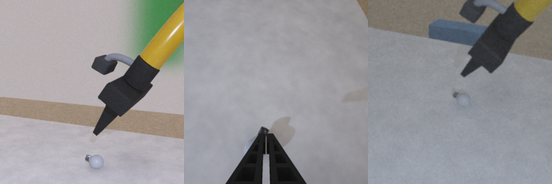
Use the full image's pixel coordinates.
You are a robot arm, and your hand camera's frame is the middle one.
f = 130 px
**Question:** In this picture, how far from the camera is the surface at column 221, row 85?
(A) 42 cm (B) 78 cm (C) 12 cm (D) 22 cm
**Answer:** (D)

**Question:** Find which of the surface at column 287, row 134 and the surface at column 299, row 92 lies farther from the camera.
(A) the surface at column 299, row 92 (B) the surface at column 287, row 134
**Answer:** (A)

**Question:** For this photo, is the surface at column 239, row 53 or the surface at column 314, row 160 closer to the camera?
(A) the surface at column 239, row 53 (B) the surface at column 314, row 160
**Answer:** (B)

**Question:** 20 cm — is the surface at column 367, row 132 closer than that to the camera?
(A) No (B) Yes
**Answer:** (A)

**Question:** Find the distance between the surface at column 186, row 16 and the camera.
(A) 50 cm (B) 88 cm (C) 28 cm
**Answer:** (C)

